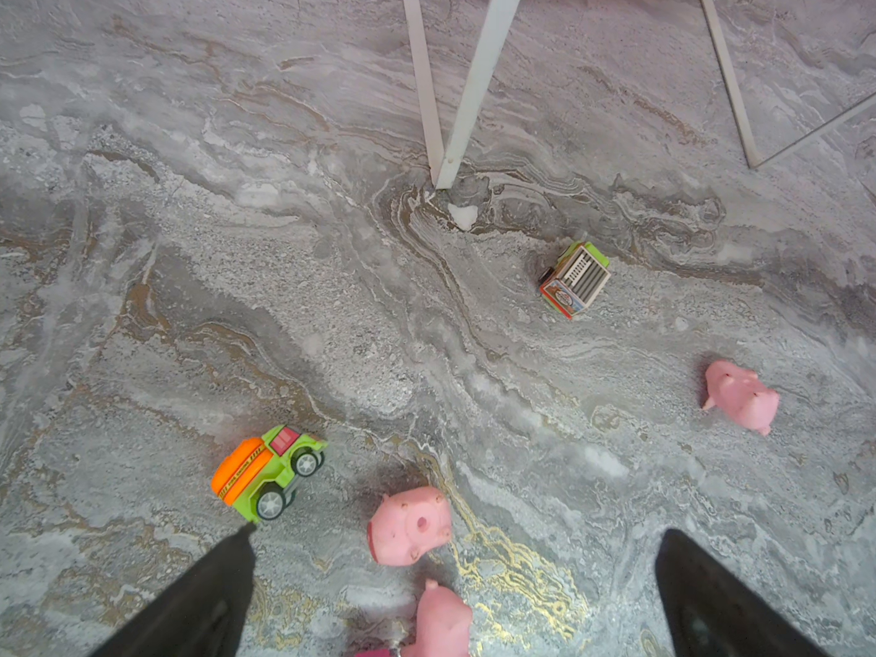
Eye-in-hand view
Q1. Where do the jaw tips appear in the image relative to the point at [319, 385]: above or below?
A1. Below

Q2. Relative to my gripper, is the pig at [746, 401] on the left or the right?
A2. Right

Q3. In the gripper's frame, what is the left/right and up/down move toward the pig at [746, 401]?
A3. 18.8 centimetres to the right and 7.9 centimetres down

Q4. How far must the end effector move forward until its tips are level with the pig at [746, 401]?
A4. Roughly 15.3 centimetres

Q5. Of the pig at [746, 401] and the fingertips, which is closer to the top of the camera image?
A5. The pig at [746, 401]

